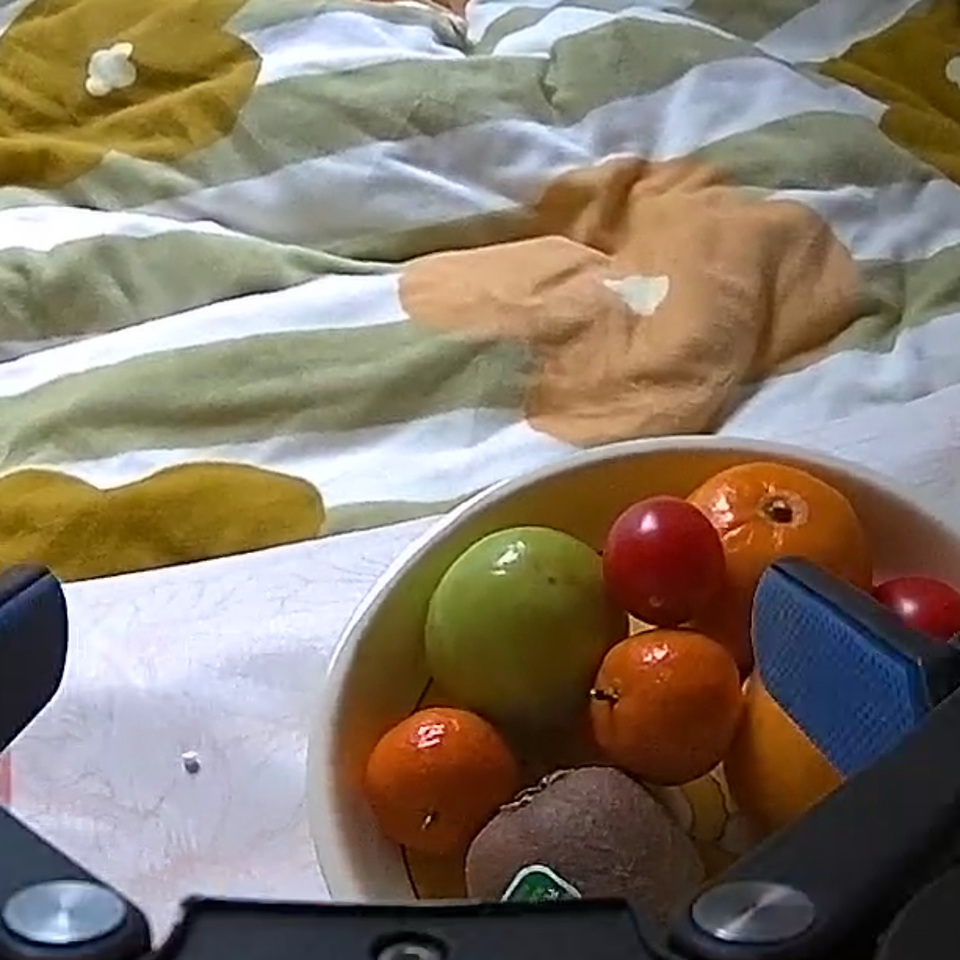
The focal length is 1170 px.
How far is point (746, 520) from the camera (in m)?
0.297
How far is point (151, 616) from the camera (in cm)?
36.1
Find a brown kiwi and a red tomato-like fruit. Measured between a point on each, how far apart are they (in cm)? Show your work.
Brown kiwi: pixel (588, 826), depth ~ 23.8 cm
Red tomato-like fruit: pixel (666, 550), depth ~ 27.6 cm
Difference in the image plane ~ 6.0 cm
Depth difference = 27.6 - 23.8 = 3.8 cm
Straight-line distance = sqrt(difference in the image plane**2 + depth difference**2) = sqrt(6.0**2 + 3.8**2) = 7.1 cm
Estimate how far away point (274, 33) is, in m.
0.892
